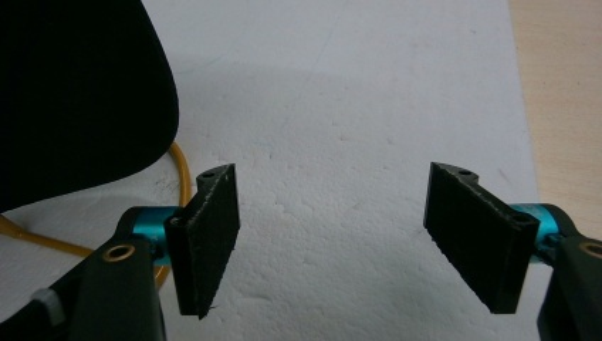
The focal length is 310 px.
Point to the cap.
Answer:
(73,100)

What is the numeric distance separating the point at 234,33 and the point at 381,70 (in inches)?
4.97

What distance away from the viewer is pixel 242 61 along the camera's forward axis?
217 mm

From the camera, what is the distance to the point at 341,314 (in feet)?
0.34

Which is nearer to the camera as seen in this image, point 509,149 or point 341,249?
point 341,249

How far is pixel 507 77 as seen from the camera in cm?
17.4

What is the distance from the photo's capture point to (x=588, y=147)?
0.451 ft

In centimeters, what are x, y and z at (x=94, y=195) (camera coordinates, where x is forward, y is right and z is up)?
(15.1, -10.2, -1.2)

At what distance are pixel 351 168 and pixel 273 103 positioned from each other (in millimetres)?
68

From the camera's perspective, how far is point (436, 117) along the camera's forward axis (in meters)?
0.16

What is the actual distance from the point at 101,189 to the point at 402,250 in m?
0.14

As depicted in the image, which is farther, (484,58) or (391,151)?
(484,58)

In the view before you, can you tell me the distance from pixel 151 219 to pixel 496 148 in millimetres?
146

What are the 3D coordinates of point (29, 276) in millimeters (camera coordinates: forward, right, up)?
(127, -112, -44)

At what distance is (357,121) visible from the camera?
0.539 ft

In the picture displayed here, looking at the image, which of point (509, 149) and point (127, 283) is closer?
point (127, 283)

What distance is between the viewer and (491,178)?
0.435 ft

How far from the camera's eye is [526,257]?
6.6 cm
